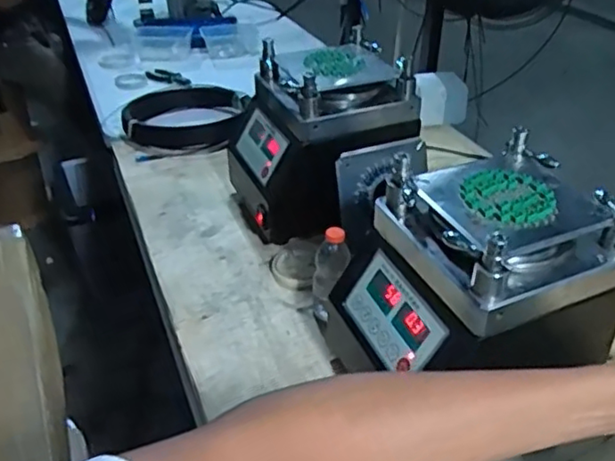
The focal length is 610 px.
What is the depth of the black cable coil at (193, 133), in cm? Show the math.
Edge pixels: (121, 116), (250, 100)
True size ≈ 30.9 cm
Apparent size = sqrt((250 - 121)^2 + (116 - 100)^2) = 130 px
Depth = focal length * true size / apparent size = 610 * 30.9 / 130 = 145.0 cm
